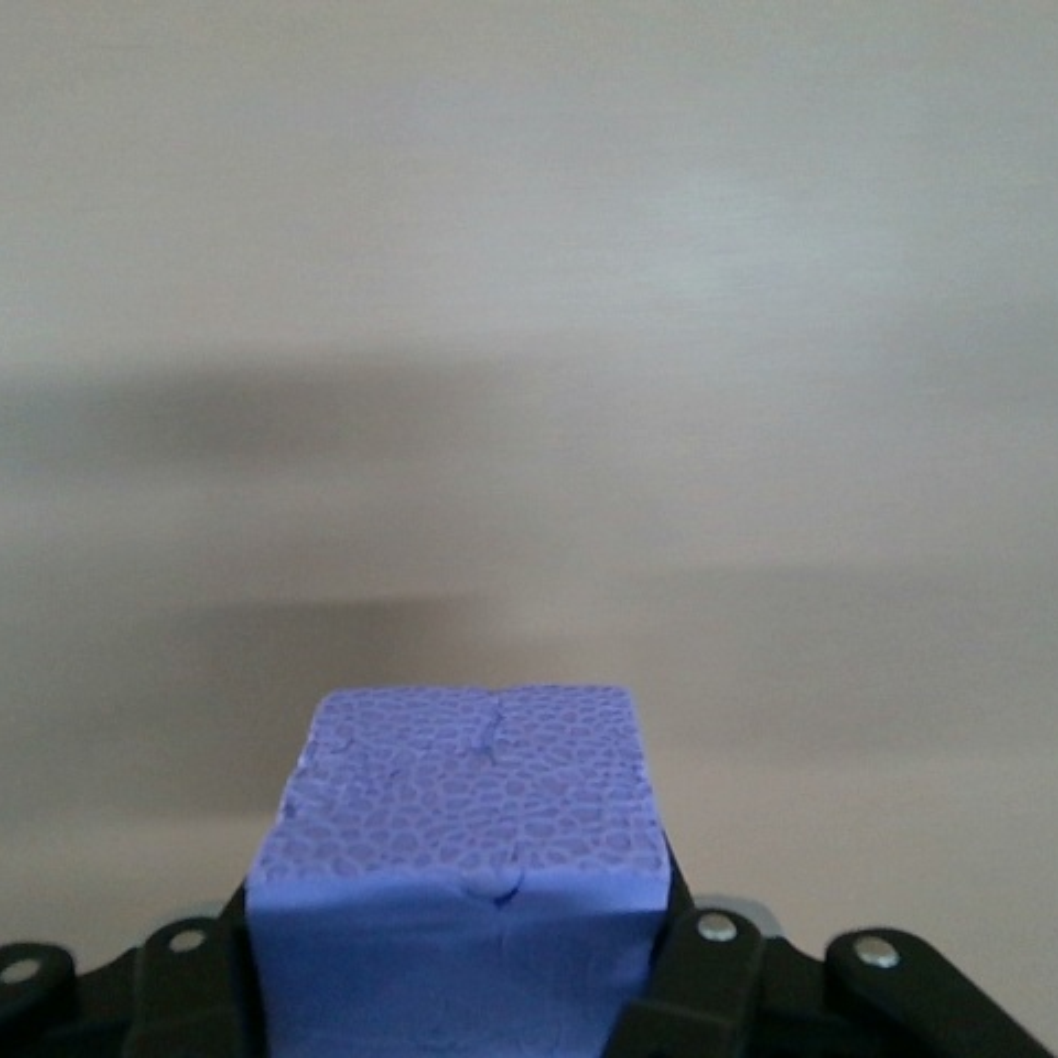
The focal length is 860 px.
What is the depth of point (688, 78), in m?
0.236
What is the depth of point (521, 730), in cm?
14.3
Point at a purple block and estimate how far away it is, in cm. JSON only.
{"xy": [459, 882], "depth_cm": 10.9}
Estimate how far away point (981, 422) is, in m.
0.262
